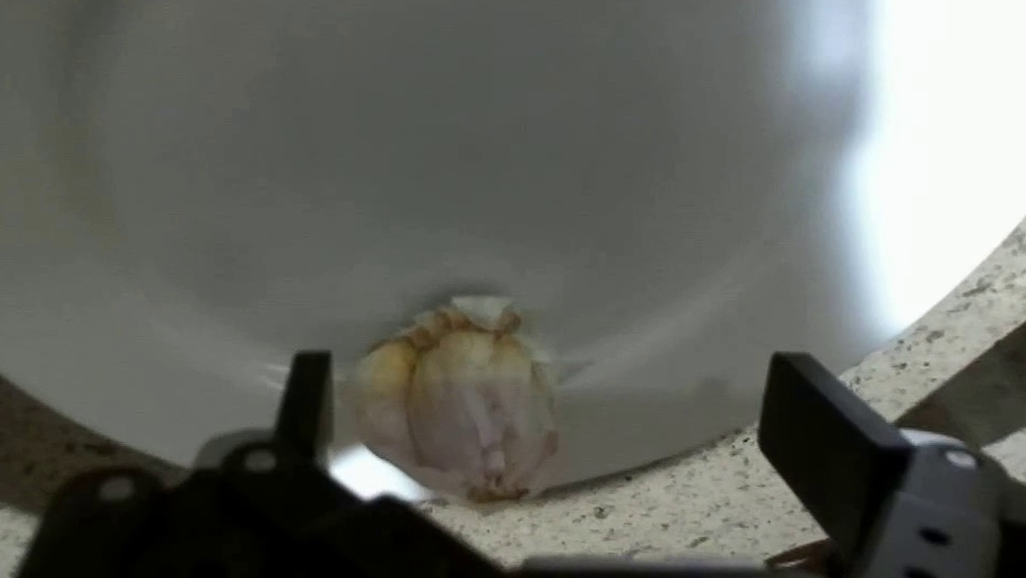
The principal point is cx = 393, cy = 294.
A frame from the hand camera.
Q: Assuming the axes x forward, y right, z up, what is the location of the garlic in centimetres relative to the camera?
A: [17.9, 1.6, -2.7]
